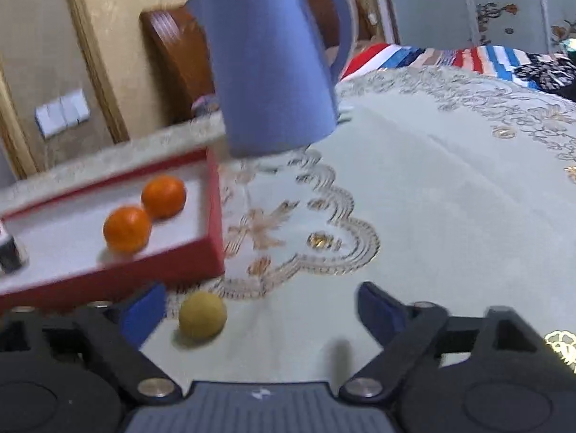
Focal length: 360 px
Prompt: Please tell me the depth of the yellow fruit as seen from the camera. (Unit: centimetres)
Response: 18.9 centimeters

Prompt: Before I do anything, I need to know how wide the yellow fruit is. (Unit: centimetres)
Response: 2.8 centimeters

